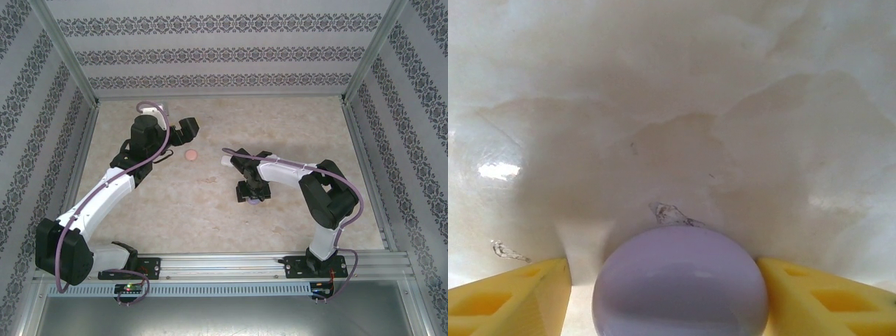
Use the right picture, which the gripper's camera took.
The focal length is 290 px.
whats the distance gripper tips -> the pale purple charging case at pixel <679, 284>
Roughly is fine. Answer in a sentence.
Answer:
Distance from the claw tips to the pale purple charging case at pixel <679, 284> is estimated at 0.02 metres.
